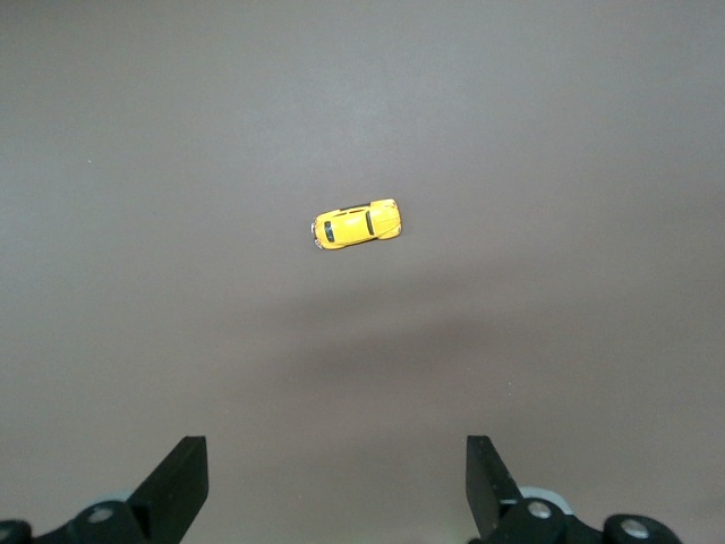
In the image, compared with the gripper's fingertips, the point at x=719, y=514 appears lower.
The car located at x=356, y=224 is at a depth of 20.9 inches.
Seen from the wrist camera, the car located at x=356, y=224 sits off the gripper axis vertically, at 3.6 inches up.
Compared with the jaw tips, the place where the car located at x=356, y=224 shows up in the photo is higher.
